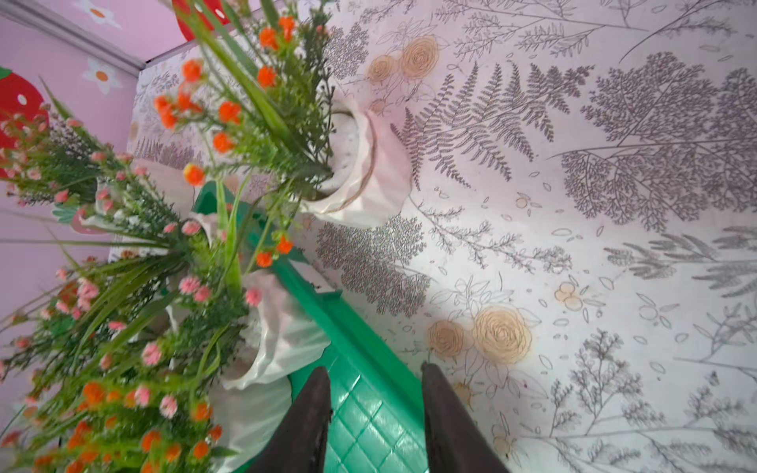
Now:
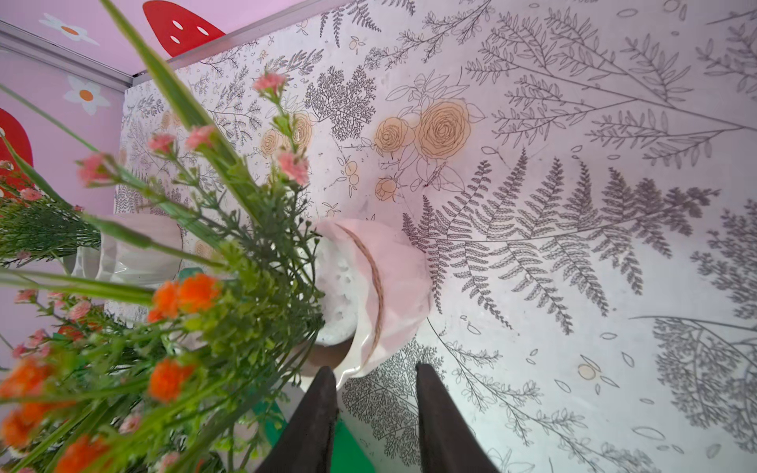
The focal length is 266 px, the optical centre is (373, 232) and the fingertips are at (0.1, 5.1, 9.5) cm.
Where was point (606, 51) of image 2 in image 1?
out of view
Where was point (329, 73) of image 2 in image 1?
[331, 31]
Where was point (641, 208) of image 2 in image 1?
[550, 86]
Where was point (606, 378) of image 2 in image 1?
[534, 203]
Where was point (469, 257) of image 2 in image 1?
[439, 144]
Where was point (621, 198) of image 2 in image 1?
[538, 82]
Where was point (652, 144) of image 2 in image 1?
[555, 44]
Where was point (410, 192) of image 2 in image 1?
[395, 107]
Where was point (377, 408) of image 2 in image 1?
[371, 278]
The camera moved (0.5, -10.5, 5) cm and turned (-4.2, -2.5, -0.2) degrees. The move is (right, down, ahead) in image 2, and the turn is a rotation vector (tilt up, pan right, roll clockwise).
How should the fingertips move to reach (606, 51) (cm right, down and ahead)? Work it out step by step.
In image 1: out of view, so can't triangulate
Estimated depth: about 14.5 cm
Right of the camera: about 12.8 cm
Down from the camera: about -9.2 cm
From the fingertips = (right, down, depth) - fingertips = (12.8, -9.2, 14.5) - (0.1, 5.1, 9.5) = (12.7, -14.3, 5.0) cm
Would the fingertips close on that exact spot? no
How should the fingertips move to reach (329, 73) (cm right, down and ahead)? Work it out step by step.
In image 1: (331, 31)
Lens distortion: small, but non-square pixels can throw off triangulation
Estimated depth: about 24.8 cm
Right of the camera: about -4.2 cm
Down from the camera: about -13.8 cm
From the fingertips = (right, down, depth) - fingertips = (-4.2, -13.8, 24.8) - (0.1, 5.1, 9.5) = (-4.3, -18.9, 15.3) cm
Would the fingertips close on that exact spot? no
